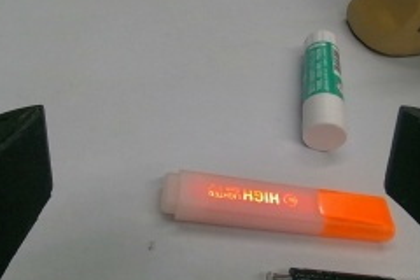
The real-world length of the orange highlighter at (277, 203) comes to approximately 122 mm.
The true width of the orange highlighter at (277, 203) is 24 mm.
